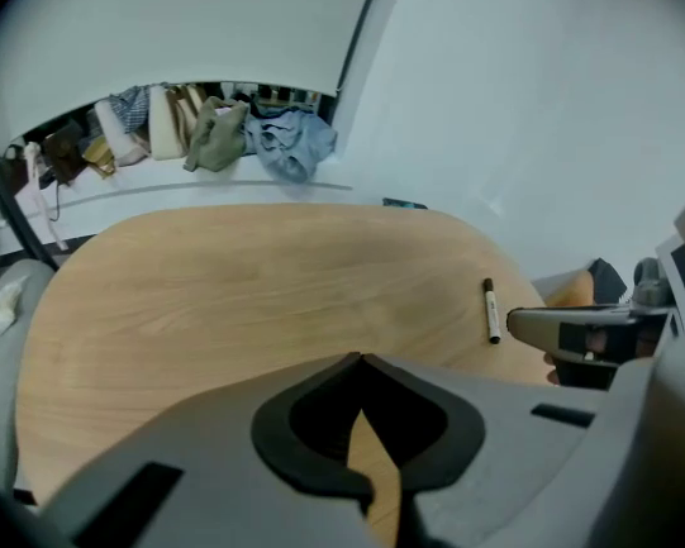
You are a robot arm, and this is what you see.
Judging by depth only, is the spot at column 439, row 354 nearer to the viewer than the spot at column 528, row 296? Yes.
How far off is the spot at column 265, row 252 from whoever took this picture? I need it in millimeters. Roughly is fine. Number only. 257
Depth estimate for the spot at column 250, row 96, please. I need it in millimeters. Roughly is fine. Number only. 746
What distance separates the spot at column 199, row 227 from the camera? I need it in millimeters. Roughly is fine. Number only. 256
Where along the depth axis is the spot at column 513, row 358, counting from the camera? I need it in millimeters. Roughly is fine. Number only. 229
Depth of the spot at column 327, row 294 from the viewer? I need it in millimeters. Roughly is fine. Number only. 238
